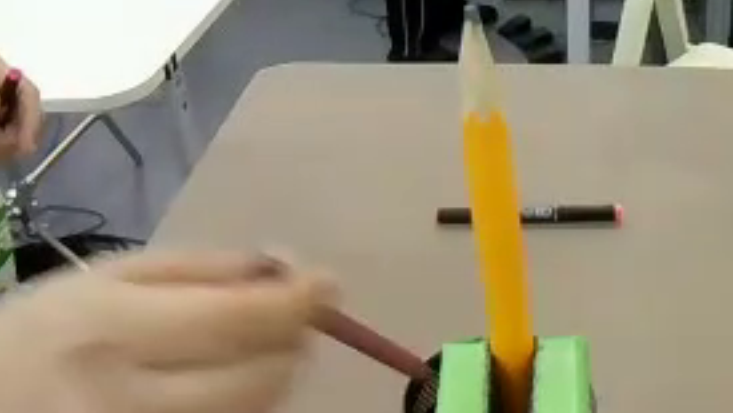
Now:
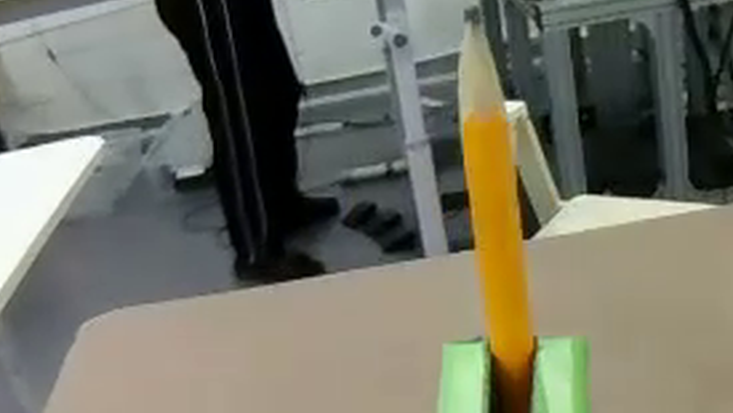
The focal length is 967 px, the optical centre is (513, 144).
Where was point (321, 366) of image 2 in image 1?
[446, 132]
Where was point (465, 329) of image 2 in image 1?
[567, 124]
